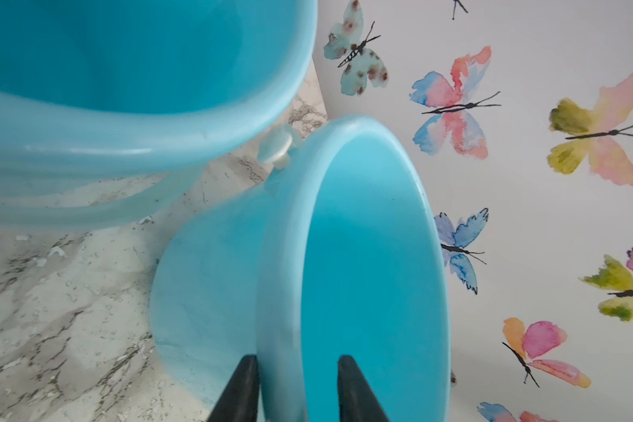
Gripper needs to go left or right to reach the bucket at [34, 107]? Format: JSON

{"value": "left"}

